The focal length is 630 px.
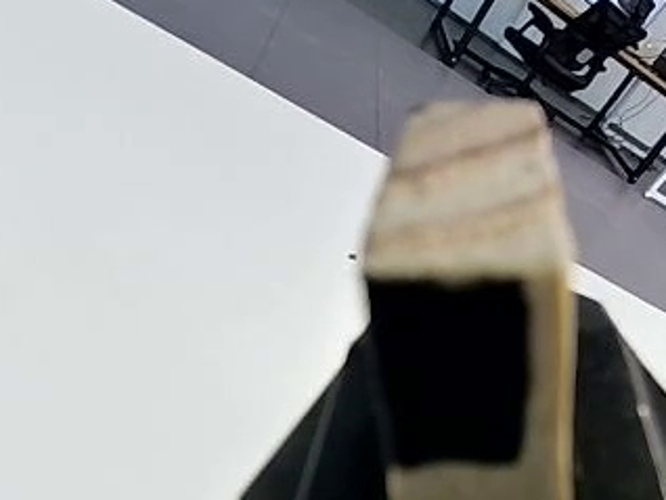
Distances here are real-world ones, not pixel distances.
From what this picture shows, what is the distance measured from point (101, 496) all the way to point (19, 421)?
3.2 centimetres

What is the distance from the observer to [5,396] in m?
0.20

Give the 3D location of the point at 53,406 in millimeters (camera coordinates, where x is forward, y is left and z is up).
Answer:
(206, 83, -48)

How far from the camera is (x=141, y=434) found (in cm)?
21.3

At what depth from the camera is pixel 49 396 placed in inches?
8.23

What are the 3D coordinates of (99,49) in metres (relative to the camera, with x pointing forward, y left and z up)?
(0.390, 0.128, 0.112)

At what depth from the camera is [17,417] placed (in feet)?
0.65

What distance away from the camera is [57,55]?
366mm

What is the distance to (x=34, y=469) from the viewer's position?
189mm

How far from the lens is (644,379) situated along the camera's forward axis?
63 mm

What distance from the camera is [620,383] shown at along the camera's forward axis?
0.201ft

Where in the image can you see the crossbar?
(474, 417)
